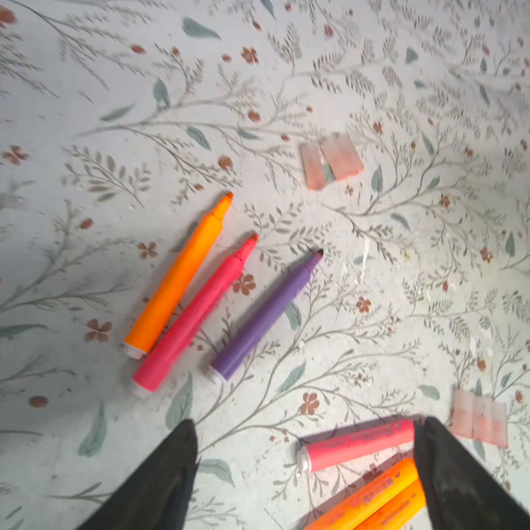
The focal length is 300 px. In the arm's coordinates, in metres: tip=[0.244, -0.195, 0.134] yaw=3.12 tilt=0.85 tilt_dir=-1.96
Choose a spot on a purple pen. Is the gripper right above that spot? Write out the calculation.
Purple pen: at (229, 359)
Spot straight below the gripper: (235, 401)
Offset right in the picture ≈ -0.008 m
Offset up in the picture ≈ 0.025 m
Picture right, in the arm's axes = (cos(yaw), sin(yaw)) = (cos(3.12), sin(3.12)) = (-1.000, 0.022)
Picture up, in the arm's axes = (-sin(yaw), cos(yaw)) = (-0.022, -1.000)
Move = offset right × picture right + offset up × picture up = -0.008 × (-1.000, 0.022) + 0.025 × (-0.022, -1.000) = (0.007, -0.025) m
New position = tip + move = (0.244, -0.195) + (0.007, -0.025) = (0.251, -0.220) m
Length of the move = √(0.007² + (-0.025)²) = 0.026 m
Lined up (within 0.02 m)? 0.026 ≥ 0.02, so no
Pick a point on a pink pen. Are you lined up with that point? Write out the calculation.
Pink pen: at (164, 356)
Spot straight below the gripper: (235, 401)
Offset right in the picture ≈ -0.047 m
Offset up in the picture ≈ 0.027 m
Picture right, in the arm's axes = (cos(yaw), sin(yaw)) = (cos(3.12), sin(3.12)) = (-1.000, 0.022)
Picture up, in the arm's axes = (-sin(yaw), cos(yaw)) = (-0.022, -1.000)
Move = offset right × picture right + offset up × picture up = -0.047 × (-1.000, 0.022) + 0.027 × (-0.022, -1.000) = (0.046, -0.028) m
New position = tip + move = (0.244, -0.195) + (0.046, -0.028) = (0.290, -0.223) m
Length of the move = √(0.046² + (-0.028)²) = 0.054 m
Lined up (within 0.02 m)? 0.054 ≥ 0.02, so no
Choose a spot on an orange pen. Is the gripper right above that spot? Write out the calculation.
Orange pen: at (152, 321)
Spot straight below the gripper: (235, 401)
Offset right in the picture ≈ -0.055 m
Offset up in the picture ≈ 0.046 m
Picture right, in the arm's axes = (cos(yaw), sin(yaw)) = (cos(3.12), sin(3.12)) = (-1.000, 0.022)
Picture up, in the arm's axes = (-sin(yaw), cos(yaw)) = (-0.022, -1.000)
Move = offset right × picture right + offset up × picture up = -0.055 × (-1.000, 0.022) + 0.046 × (-0.022, -1.000) = (0.054, -0.047) m
New position = tip + move = (0.244, -0.195) + (0.054, -0.047) = (0.298, -0.242) m
Length of the move = √(0.054² + (-0.047)²) = 0.072 m
Lined up (within 0.02 m)? 0.072 ≥ 0.02, so no
